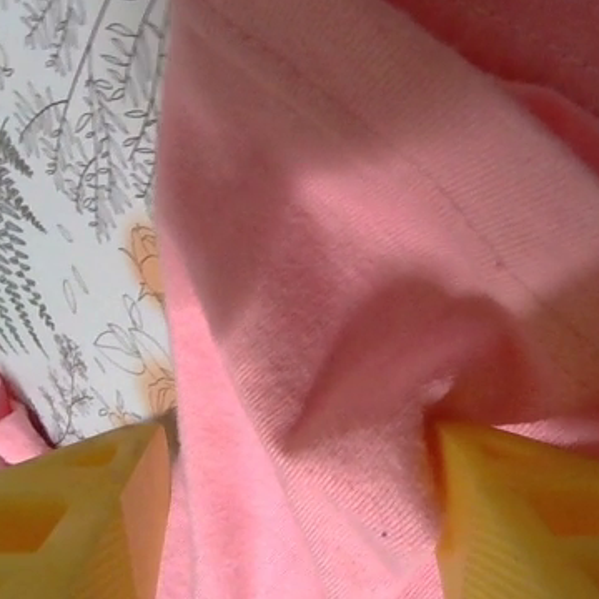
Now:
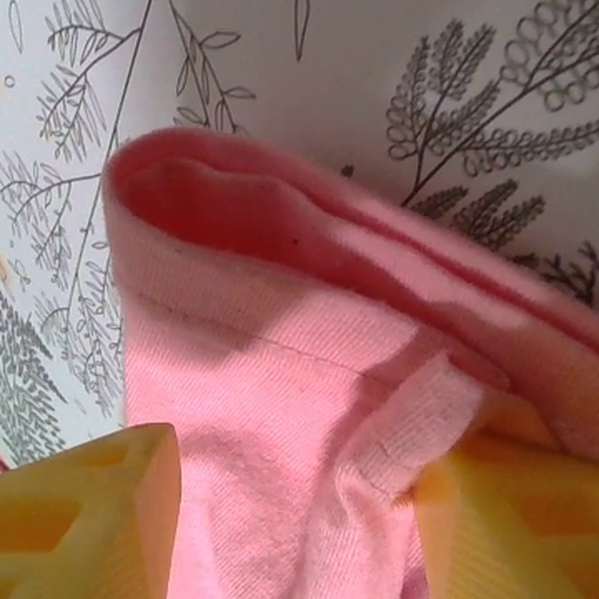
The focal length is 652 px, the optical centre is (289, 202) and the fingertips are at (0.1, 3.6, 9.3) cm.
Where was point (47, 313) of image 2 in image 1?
[33, 113]
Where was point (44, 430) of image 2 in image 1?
[6, 271]
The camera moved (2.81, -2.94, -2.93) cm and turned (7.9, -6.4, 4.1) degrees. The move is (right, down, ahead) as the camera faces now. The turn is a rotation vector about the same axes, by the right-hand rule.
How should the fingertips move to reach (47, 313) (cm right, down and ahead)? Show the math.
Match in image 1: (33, 113)
Lens distortion: small
With the camera's turn undone = (33, 113) rotated by (-7.9, 6.4, -4.1) degrees = (113, 220)
Disparity in y = 220 - 313 = -93 px
Pixels from centre = 220 - 202 = 18 px
Depth = (focal length * move down - pixels from centre * move ahead) / disparity = (652 * (-2.94) - 18 * (-2.93)) / (-93) = (-1916.88 - (-52.74)) / (-93) = -1864.14 / (-93) = 20.0 cm
Right of the camera = (x - centre x) * depth / focal length = (47 - 289) * 20.0 / 652 = -7.4 cm
Down from the camera = (y - centre y) * depth / focal length = (313 - 202) * 20.0 / 652 = 3.4 cm
From the fingertips = (right, down, depth) - fingertips = (-7.4, 3.4, 20.0) - (0.1, 3.6, 9.3) = (-7.5, -0.2, 10.7) cm
Would closing now pinch that exact spot? no
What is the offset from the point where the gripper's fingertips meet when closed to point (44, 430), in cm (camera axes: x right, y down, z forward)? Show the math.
Match in image 1: (6, 271)
Lens distortion: small
With the camera's turn undone = (6, 271) rotated by (-7.9, 6.4, -4.1) degrees = (92, 377)
Disparity in y = 377 - 430 = -53 px
Pixels from centre = 377 - 202 = 175 px
Depth = (focal length * move down - pixels from centre * move ahead) / disparity = (652 * (-2.94) - 175 * (-2.93)) / (-53) = (-1916.88 - (-512.75)) / (-53) = -1404.13 / (-53) = 26.5 cm
Right of the camera = (x - centre x) * depth / focal length = (44 - 289) * 26.5 / 652 = -10.0 cm
Down from the camera = (y - centre y) * depth / focal length = (430 - 202) * 26.5 / 652 = 9.3 cm
From the fingertips = (right, down, depth) - fingertips = (-10.0, 9.3, 26.5) - (0.1, 3.6, 9.3) = (-10.1, 5.7, 17.2) cm
Would closing now pinch that exact spot? no
